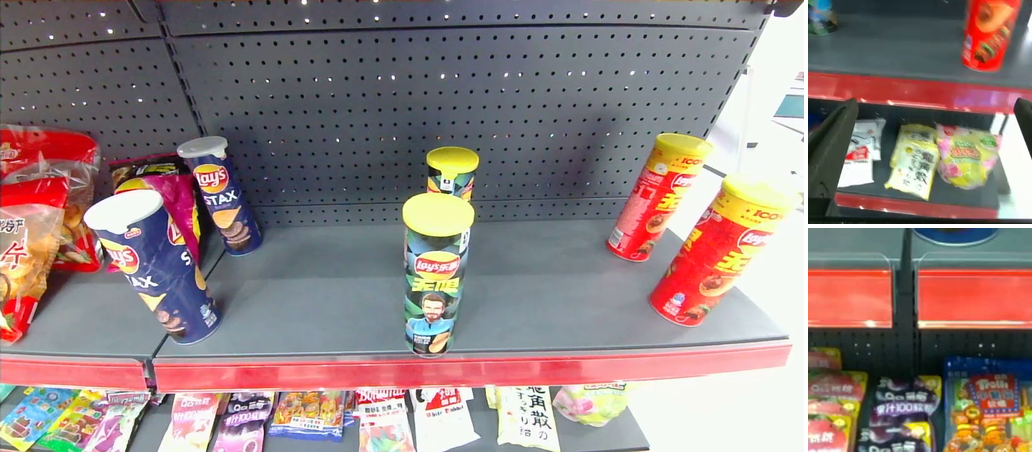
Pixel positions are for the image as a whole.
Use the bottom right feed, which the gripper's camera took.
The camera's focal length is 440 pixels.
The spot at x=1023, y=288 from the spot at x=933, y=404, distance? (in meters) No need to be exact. That's roughly 0.42 metres.
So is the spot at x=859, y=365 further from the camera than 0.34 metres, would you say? yes
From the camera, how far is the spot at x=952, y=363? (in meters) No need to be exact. The spot at x=952, y=363 sits about 0.73 metres away.
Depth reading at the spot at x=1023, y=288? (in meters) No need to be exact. I'd say 0.30 metres.
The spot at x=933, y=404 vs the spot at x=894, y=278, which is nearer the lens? It looks like the spot at x=894, y=278 is nearer.
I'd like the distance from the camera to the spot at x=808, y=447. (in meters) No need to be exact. 0.61 metres from the camera.
